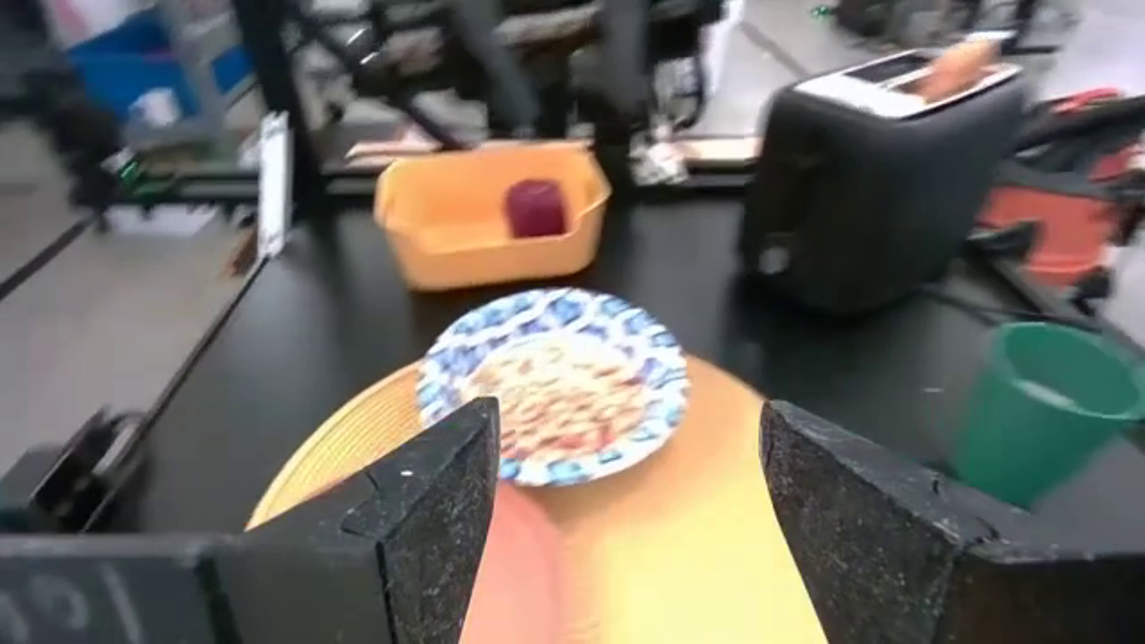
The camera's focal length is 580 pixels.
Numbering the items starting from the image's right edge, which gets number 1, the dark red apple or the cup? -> the cup
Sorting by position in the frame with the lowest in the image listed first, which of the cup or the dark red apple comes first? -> the cup
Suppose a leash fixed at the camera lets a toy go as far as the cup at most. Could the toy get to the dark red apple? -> no
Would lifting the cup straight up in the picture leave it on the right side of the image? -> yes
